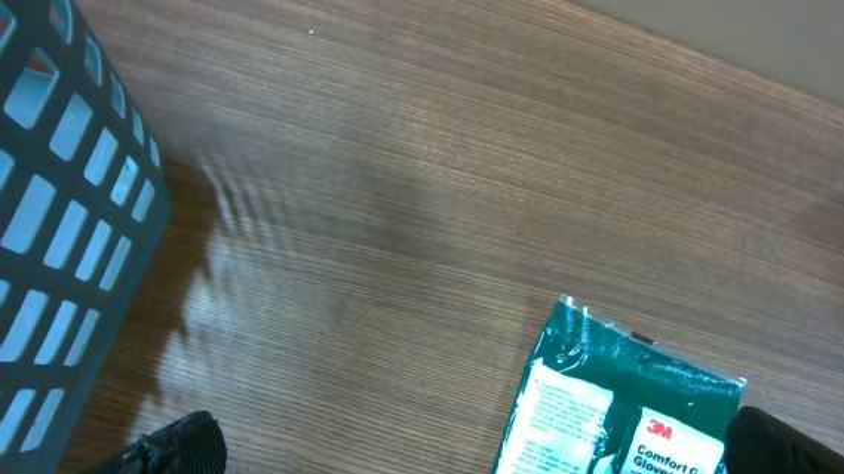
Identify whether the green package at (608, 465) is left or right of the gripper in the image.
A) left
B) right
Answer:
B
From the camera, how far is the green package at (608, 465)?
A) 9 centimetres
B) 28 centimetres
C) 51 centimetres
D) 16 centimetres
Answer:
B
